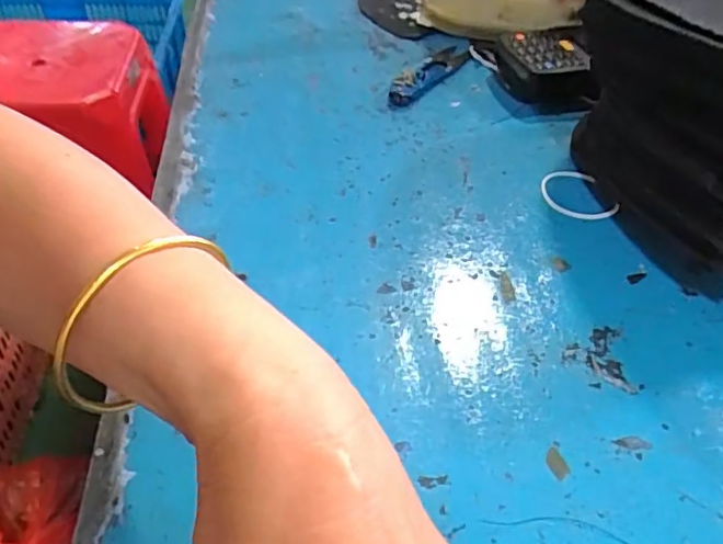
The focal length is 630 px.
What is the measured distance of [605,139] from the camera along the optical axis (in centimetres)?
38.6

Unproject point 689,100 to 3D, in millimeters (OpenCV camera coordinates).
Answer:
(154, -80, 293)

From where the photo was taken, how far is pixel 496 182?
0.390 metres

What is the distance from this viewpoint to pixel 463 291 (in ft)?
1.064

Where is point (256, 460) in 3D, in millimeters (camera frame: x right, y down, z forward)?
(-23, 41, 135)

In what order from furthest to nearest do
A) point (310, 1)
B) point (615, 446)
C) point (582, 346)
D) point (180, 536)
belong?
1. point (310, 1)
2. point (582, 346)
3. point (615, 446)
4. point (180, 536)

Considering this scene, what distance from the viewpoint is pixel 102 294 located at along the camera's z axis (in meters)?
0.170

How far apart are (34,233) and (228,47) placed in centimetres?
36.2

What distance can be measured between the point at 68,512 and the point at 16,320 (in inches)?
30.20

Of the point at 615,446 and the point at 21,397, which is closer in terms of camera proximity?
the point at 615,446

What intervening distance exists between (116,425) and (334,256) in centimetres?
13.9

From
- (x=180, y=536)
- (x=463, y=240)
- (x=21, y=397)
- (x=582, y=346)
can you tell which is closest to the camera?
(x=180, y=536)

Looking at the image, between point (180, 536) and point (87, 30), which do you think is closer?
point (180, 536)

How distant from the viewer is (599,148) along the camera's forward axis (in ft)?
1.291

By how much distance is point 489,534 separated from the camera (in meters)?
0.235

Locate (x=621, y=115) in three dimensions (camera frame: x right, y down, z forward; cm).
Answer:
(15.0, -9.0, 36.0)

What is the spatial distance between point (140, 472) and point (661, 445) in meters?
0.215

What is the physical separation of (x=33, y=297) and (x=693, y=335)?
289 millimetres

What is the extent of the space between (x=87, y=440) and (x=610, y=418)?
3.588 ft

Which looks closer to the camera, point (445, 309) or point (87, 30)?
point (445, 309)

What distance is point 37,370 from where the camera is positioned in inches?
43.67

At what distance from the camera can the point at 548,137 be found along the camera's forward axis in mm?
434

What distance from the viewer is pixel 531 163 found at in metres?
0.407
